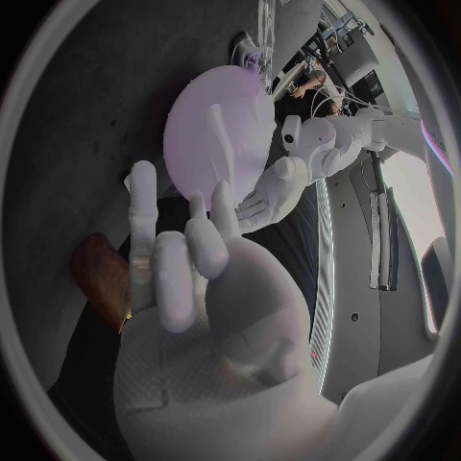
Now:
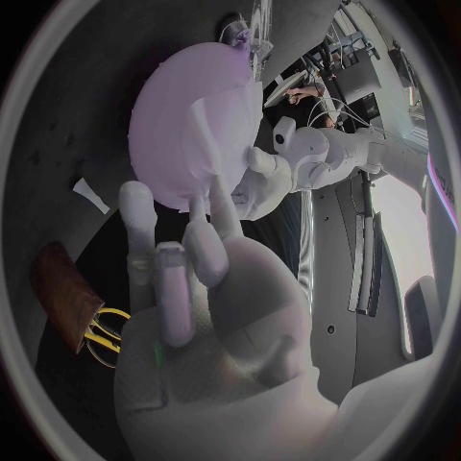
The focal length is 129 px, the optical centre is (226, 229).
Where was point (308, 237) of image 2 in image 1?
[326, 225]
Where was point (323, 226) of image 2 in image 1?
[340, 212]
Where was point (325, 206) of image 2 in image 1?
[340, 192]
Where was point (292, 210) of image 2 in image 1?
[307, 200]
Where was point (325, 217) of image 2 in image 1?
[341, 204]
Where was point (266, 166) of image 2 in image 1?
moved
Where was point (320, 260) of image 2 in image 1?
[339, 246]
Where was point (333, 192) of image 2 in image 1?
[347, 177]
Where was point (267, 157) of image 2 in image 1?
moved
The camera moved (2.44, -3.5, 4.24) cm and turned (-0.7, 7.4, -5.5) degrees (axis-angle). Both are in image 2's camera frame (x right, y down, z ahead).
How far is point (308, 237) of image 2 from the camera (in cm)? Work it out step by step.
Match in image 1: (326, 225)
Lens distortion: too large to triangulate
Estimated depth ≈ 175.4 cm
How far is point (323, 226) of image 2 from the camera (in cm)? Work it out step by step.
Match in image 1: (340, 212)
Lens distortion: too large to triangulate
Estimated depth ≈ 168.0 cm
